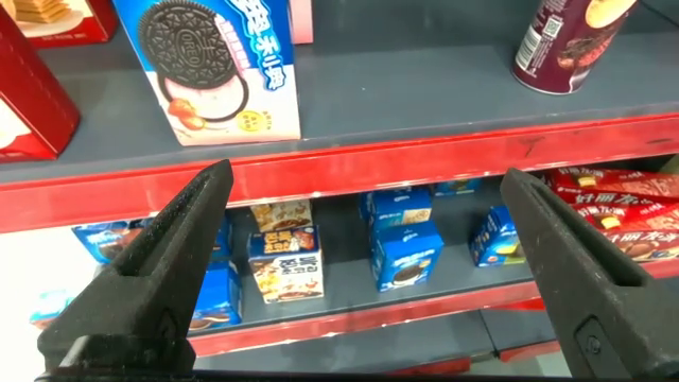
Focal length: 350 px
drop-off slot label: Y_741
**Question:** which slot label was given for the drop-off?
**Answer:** Y_741

**Question:** Relative to the camera, is the spot at <103, 140> nearer than the blue cookie box located at <212, 64>?
**Answer:** no

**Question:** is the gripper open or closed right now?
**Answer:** The gripper is open.

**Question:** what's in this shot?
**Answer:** A black two-finger gripper is in front of grey store shelves with red edges, stocked with boxed and bagged snacks.

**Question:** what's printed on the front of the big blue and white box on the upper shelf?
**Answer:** a dark round sandwich cookie

